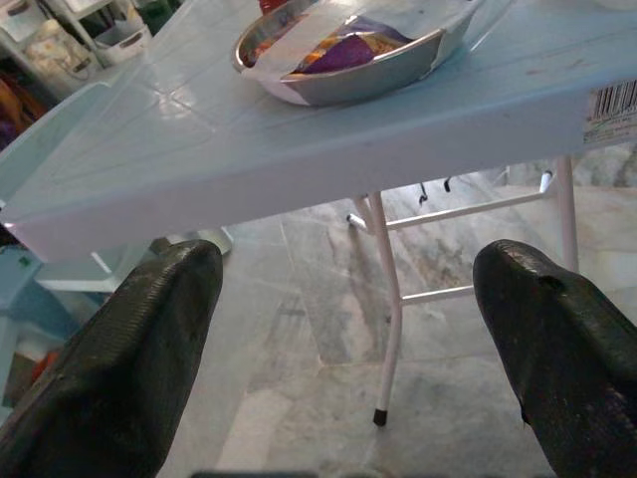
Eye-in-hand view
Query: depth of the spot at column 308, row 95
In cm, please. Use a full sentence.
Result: In camera coordinates, the spot at column 308, row 95 has a depth of 23.4 cm.
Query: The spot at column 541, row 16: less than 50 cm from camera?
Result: yep
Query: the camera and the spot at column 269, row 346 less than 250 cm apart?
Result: yep
